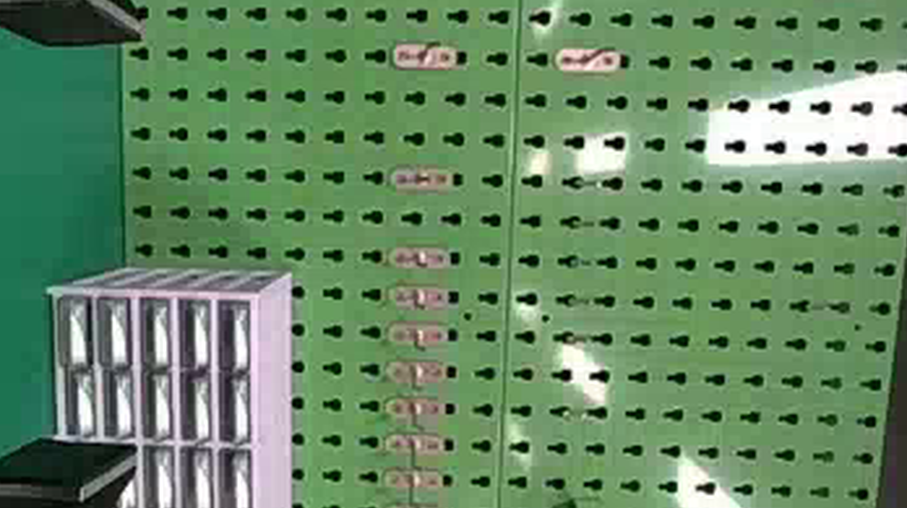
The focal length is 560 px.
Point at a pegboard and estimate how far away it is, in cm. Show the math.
Position in the image: (660, 222)
Opposite edges: (129, 237), (903, 237)
Size in pixels = 903 − 129 = 774 px
Real size ≈ 98.7 cm
Depth = focal length × real size ÷ size in pixels = 560 × 98.7 ÷ 774 = 71.4 cm
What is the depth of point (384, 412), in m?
0.743
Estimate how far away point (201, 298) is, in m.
0.575
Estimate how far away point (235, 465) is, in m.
0.589
